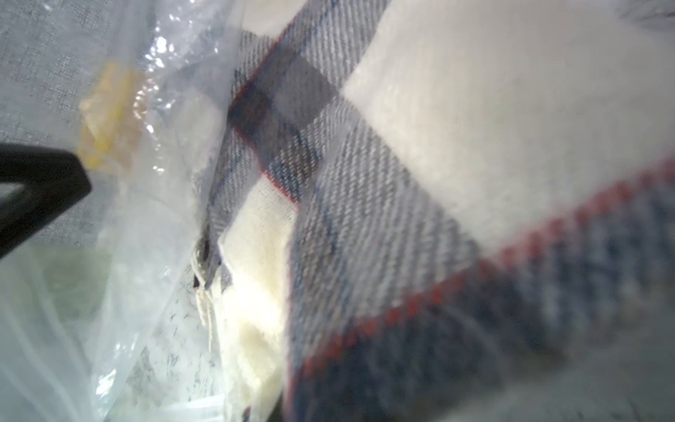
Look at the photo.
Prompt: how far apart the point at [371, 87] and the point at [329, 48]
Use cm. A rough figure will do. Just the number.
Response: 3

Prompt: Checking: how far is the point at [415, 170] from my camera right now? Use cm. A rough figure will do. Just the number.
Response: 7

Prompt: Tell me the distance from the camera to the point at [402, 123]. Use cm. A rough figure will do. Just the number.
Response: 7

